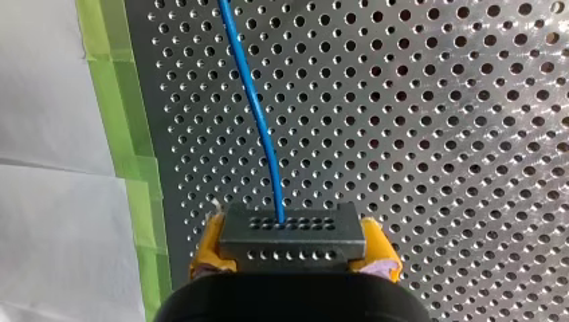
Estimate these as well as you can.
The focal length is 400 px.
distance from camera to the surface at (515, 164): 32.3 centimeters
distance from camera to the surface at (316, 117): 34.8 centimeters
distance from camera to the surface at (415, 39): 30.6 centimeters
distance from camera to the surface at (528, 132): 31.2 centimeters
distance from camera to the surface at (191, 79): 36.3 centimeters
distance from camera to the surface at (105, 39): 37.0 centimeters
